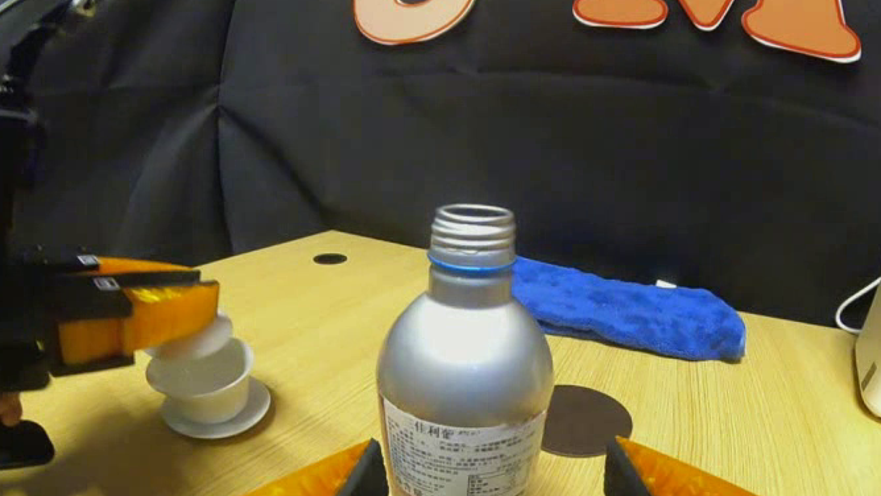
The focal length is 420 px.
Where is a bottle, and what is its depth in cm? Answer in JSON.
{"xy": [467, 355], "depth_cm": 12.0}
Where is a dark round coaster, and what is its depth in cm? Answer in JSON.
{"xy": [590, 417], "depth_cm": 31.3}
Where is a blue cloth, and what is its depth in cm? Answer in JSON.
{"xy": [673, 322], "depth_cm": 42.5}
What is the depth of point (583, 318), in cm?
44.0
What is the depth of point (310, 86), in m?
0.655
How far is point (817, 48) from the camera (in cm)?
31.3
